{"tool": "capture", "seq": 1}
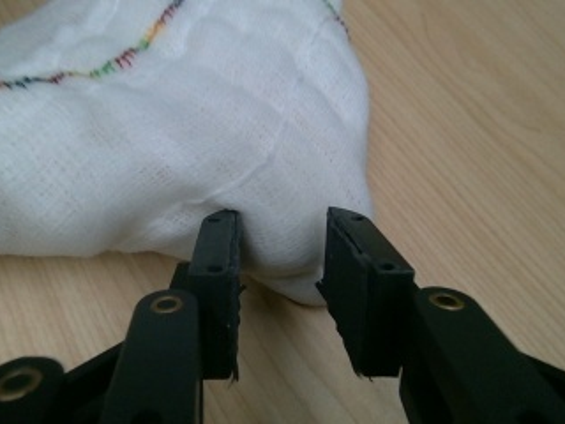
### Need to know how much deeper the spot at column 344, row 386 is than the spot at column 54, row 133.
About 0.032 m further away.

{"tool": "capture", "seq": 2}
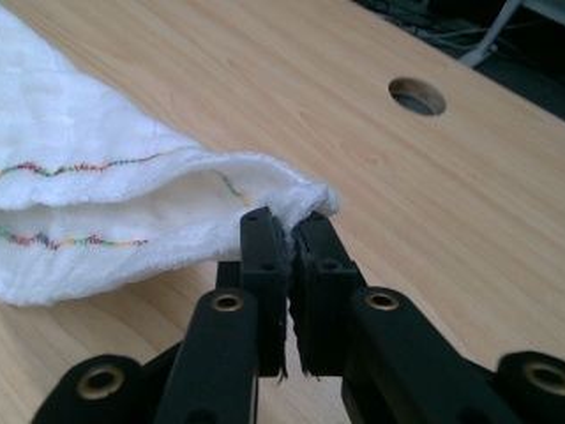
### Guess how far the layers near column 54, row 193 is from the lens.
Looks like 0.172 m.

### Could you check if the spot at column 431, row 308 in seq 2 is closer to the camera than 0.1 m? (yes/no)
no

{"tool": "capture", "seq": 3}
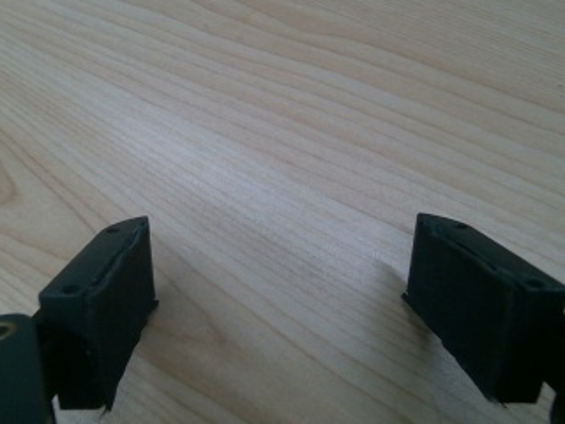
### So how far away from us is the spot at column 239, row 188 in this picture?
It's roughly 0.122 m from the lens.

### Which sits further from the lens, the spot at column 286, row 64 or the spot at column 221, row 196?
The spot at column 286, row 64 is further.

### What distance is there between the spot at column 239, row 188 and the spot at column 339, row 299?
My estimate is 0.046 m.

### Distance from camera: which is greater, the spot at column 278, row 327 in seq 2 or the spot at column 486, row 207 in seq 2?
The spot at column 486, row 207 in seq 2 is deeper.

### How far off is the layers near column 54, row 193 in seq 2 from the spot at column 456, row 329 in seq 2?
About 0.215 m, straight-line.

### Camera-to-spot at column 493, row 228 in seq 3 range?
Maybe 0.123 m.

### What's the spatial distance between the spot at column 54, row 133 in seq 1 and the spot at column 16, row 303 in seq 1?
It's about 0.054 m.

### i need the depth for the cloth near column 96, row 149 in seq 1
About 0.084 m.

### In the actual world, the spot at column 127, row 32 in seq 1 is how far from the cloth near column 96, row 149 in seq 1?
Just about 0.053 m.

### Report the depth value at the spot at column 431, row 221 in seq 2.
About 0.250 m.

